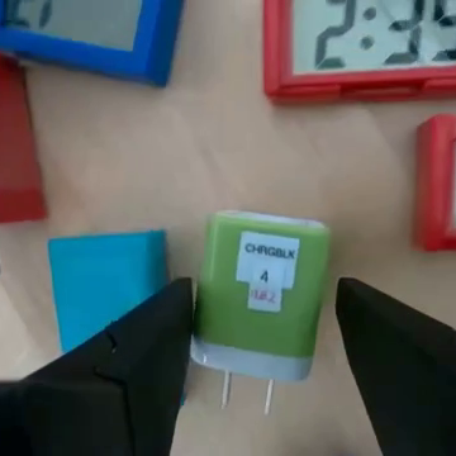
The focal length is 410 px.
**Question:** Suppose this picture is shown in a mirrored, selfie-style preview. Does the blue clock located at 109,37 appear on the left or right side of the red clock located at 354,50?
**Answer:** Right.

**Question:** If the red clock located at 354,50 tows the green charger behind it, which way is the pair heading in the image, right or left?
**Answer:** Right.

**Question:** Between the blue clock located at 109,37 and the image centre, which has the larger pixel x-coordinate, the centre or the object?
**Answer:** The centre.

